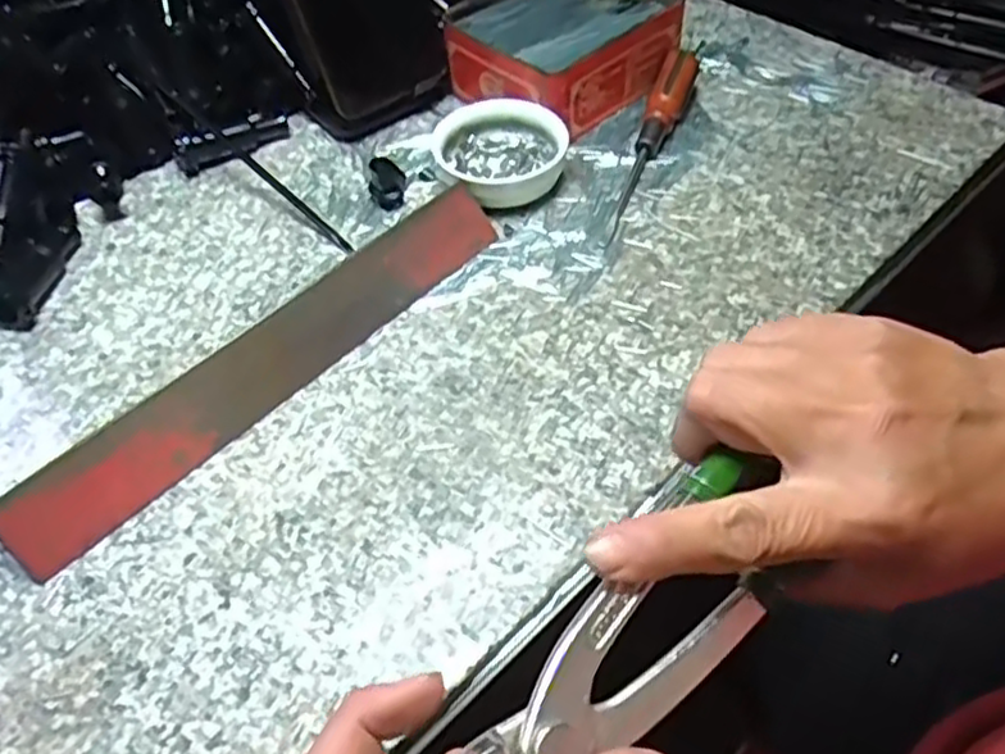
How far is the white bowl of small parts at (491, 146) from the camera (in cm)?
45.3
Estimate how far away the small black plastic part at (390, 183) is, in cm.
44.8
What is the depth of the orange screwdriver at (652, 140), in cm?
46.1
